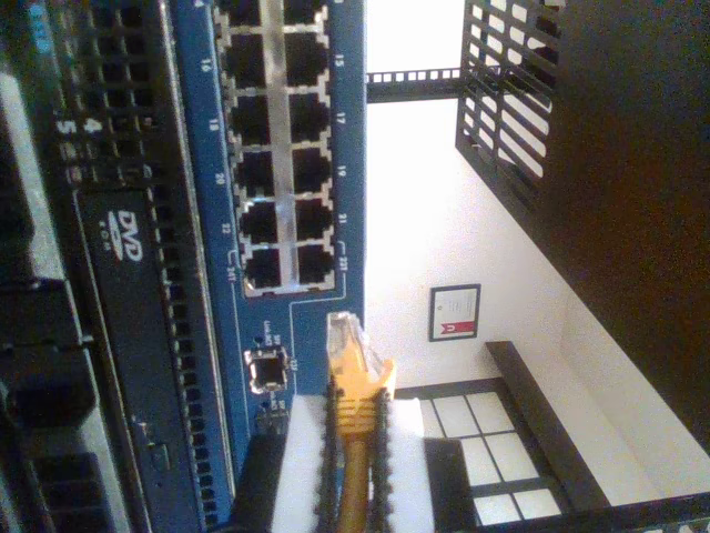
Question: Of the single small square port located at (267, 370) and the framed notice located at (455, 312), which sits deeper in the scene? Answer in a sentence.
Answer: Comparing how far the single small square port located at (267, 370) and the framed notice located at (455, 312) are from the camera, the farther is the framed notice.

Question: What's the 3D distance the single small square port located at (267, 370) to the framed notice located at (455, 312)? Roughly is fine. Answer in a sentence.
Answer: The distance from the single small square port located at (267, 370) to the framed notice located at (455, 312) is 3368 mm.

Question: Work out how much farther the point at (436, 23) lies from the camera than the port block located at (275, 146) does. Roughly is fine. Answer in a sentence.
Answer: The distance from the camera to the point at (436, 23) minus the distance to the port block located at (275, 146) comes out to 2309 mm.

Question: Need the closer of the point at (689, 230) and the point at (131, 410) to the camera. Answer in a sentence.
Answer: The nearer to the camera, of the point at (689, 230) and the point at (131, 410), is the point at (131, 410).

Question: hey which is further back, the point at (253, 365) or the point at (236, 42)
Answer in a sentence.
Answer: Of the point at (253, 365) and the point at (236, 42), the one farther from the camera is the point at (253, 365).

